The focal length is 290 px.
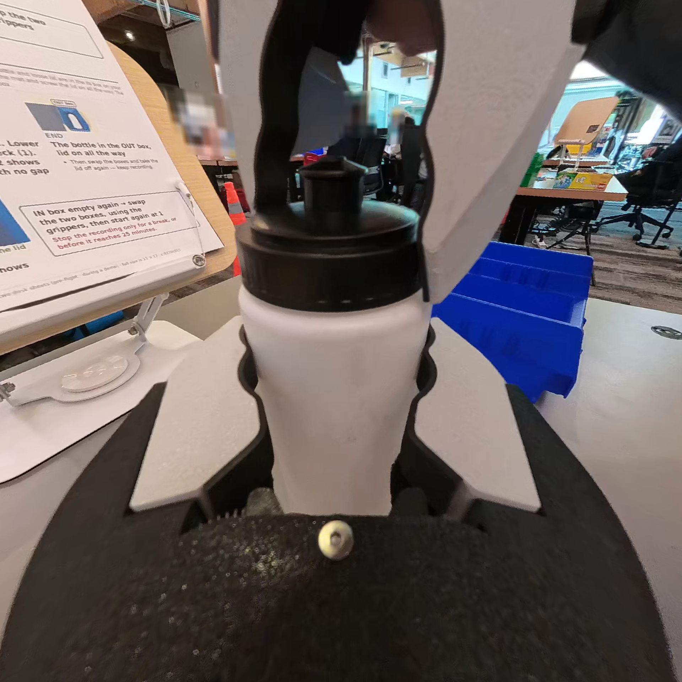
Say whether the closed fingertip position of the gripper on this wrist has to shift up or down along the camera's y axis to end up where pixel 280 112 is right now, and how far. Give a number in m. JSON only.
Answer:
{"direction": "up", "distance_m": 0.064}

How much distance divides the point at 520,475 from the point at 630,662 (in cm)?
2.8

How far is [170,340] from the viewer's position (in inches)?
15.57

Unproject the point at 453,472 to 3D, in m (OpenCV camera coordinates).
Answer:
(0.025, 0.029, 0.064)

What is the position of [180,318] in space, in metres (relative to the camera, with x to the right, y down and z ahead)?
(-0.254, -0.036, 0.454)

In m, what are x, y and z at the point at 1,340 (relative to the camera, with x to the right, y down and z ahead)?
(-0.221, 0.000, 0.186)

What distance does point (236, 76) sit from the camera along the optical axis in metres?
0.09

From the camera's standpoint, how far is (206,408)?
7.9cm

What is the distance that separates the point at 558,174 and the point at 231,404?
1764 millimetres

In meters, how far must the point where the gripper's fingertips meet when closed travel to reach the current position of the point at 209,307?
0.41

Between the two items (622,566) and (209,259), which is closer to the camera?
(622,566)

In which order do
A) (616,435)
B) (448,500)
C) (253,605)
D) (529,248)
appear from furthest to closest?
(529,248)
(616,435)
(448,500)
(253,605)

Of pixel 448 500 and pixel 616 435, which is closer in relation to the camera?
pixel 448 500

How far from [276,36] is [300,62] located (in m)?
0.01

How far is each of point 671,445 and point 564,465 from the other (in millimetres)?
316

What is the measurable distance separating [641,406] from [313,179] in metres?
0.39

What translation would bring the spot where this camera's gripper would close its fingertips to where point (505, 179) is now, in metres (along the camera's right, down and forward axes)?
(0.037, -0.025, -0.081)

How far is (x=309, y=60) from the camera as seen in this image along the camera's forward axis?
0.313 ft

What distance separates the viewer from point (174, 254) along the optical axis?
11.04 inches

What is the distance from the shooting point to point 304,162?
278.5cm

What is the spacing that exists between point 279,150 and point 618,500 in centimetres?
31.9

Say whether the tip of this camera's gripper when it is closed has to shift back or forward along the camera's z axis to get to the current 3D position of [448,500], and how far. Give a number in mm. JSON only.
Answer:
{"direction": "back", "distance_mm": 77}

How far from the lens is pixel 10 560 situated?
0.19 metres

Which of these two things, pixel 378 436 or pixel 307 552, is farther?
pixel 378 436

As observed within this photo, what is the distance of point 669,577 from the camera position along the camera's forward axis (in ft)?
0.58

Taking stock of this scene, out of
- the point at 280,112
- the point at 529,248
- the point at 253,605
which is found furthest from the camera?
the point at 529,248

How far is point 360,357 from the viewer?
0.09m
